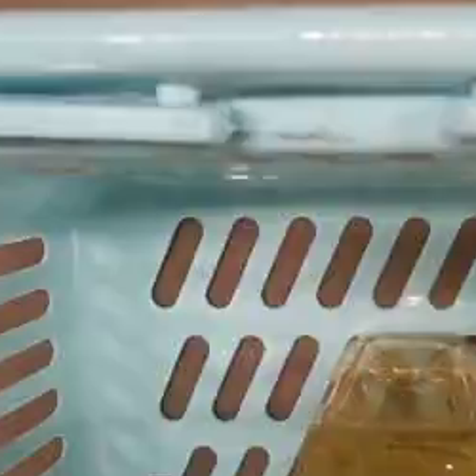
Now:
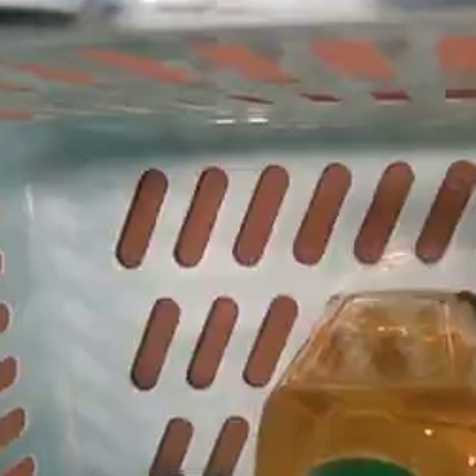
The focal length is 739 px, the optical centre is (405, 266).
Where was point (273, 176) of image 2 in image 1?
[300, 227]
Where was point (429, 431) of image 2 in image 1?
[450, 465]
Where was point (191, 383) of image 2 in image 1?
[216, 415]
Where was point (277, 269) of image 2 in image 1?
[301, 311]
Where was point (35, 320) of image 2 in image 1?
[75, 356]
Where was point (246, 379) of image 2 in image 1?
[269, 413]
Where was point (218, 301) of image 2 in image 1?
[244, 340]
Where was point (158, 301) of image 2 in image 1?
[189, 339]
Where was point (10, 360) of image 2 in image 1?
[52, 392]
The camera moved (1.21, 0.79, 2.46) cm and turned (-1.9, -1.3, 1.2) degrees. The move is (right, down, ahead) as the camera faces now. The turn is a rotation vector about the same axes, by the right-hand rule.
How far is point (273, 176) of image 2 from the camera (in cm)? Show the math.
Same point in image 1: (300, 227)
Lens distortion: small
Corrected for the turn = (300, 227) rotated by (1.9, 1.3, -1.2) degrees = (316, 205)
Parallax in x = 316 - 273 = 43 px
Pixels from centre = 316 - 405 = -89 px
Depth = (focal length * move right - pixels from centre * move ahead) / parallax = (739 * 1.21 - (-89) * 2.46) / 43 = (894.19 - (-218.94)) / 43 = 1113.13 / 43 = 25.9 cm
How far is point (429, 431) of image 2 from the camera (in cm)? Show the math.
Same point in image 1: (450, 465)
Lens distortion: small
Corrected for the turn = (450, 465) rotated by (1.9, 1.3, -1.2) degrees = (470, 438)
Parallax in x = 470 - 429 = 41 px
Pixels from centre = 470 - 405 = 65 px
Depth = (focal length * move right - pixels from centre * move ahead) / parallax = (739 * 1.21 - 65 * 2.46) / 41 = (894.19 - 159.9) / 41 = 734.29 / 41 = 17.9 cm
